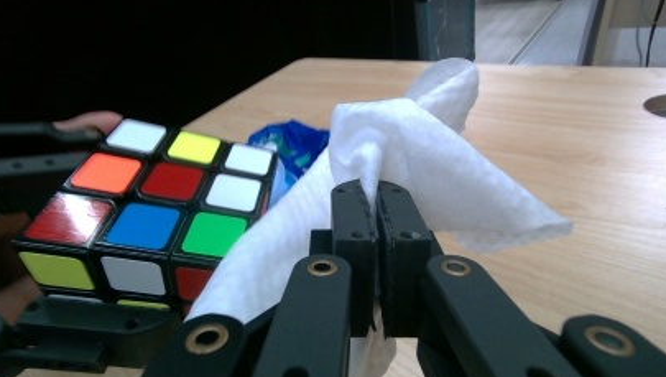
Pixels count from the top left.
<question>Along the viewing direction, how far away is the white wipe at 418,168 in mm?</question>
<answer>104 mm</answer>
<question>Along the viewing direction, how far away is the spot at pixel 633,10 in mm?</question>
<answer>1193 mm</answer>
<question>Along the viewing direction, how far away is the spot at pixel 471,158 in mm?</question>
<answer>101 mm</answer>
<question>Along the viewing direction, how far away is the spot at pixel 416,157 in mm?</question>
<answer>103 mm</answer>
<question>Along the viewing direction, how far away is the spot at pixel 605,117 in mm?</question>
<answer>324 mm</answer>
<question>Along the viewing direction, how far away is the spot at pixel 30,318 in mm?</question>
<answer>96 mm</answer>
